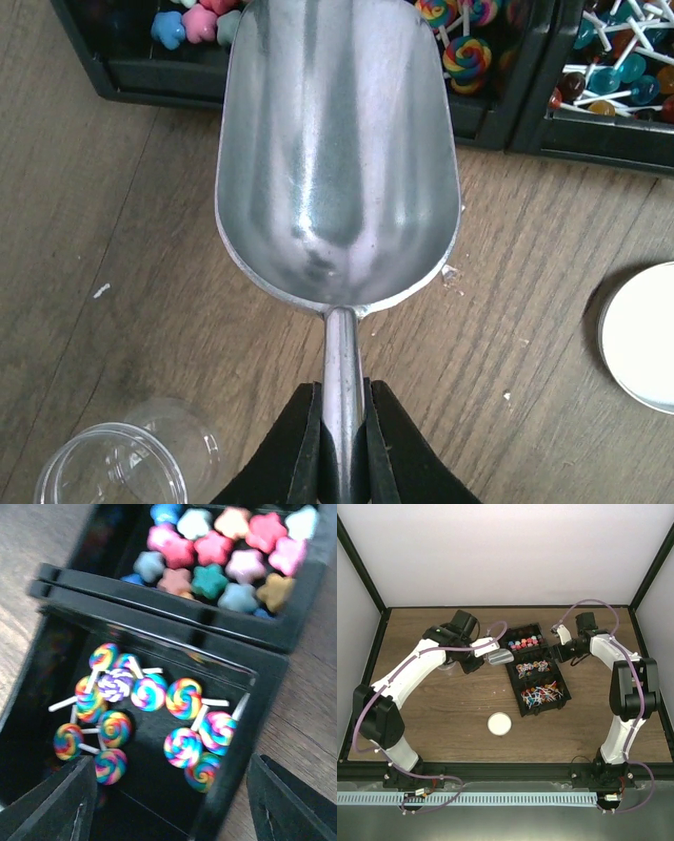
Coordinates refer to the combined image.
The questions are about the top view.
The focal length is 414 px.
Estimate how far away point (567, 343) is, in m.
0.24
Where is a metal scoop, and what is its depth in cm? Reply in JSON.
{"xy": [336, 158], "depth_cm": 11.0}
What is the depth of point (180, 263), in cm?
27.6
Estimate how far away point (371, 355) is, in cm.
25.8
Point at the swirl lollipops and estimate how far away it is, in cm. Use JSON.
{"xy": [469, 55], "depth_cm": 23.4}
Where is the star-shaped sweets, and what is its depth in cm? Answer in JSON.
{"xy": [197, 22], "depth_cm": 25.6}
